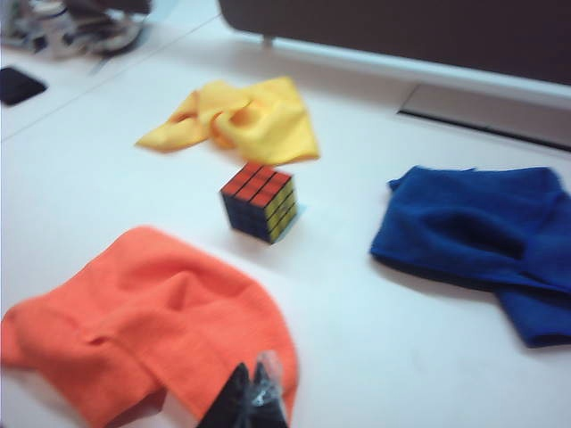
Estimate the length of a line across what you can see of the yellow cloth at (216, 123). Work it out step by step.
Physical size ≈ 22.6 cm
Edges: (157, 127), (308, 119)
Size in pixels = √((308 - 157)² + (127 - 119)²) = 151 px
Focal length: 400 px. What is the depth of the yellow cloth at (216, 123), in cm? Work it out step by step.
Depth = focal length × physical size / size in pixels = 400 × 22.6 / 151 = 59.9 cm
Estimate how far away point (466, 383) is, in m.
0.316
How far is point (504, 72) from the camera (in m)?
0.601
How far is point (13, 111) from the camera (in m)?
0.699
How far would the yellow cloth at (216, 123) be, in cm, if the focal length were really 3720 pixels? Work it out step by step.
Depth = focal length × physical size / size in pixels = 3720 × 22.6 / 151 = 556.8 cm
